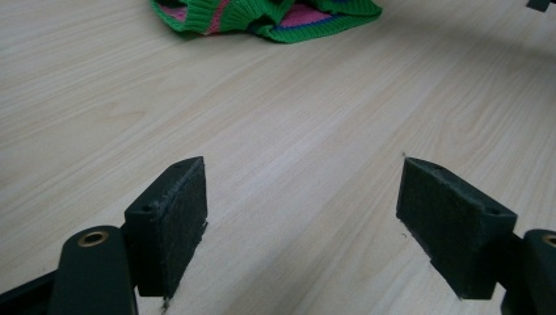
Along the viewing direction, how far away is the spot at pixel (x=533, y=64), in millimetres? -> 261 mm
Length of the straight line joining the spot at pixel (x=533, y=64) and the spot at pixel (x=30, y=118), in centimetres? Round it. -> 41 cm
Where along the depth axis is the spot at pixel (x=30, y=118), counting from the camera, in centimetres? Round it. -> 18 cm
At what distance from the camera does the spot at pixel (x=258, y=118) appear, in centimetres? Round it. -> 20 cm
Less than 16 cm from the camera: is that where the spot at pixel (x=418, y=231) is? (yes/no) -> yes
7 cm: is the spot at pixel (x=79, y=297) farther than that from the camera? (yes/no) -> no
